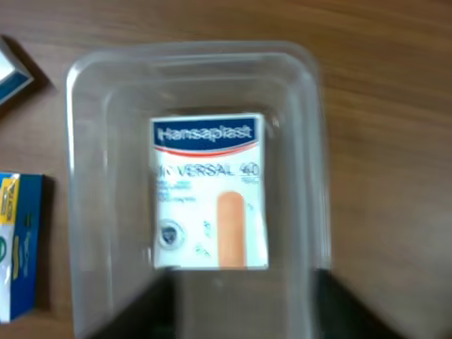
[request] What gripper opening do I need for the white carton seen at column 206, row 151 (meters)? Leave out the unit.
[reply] 0.073
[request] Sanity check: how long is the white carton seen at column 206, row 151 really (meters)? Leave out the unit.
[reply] 0.104
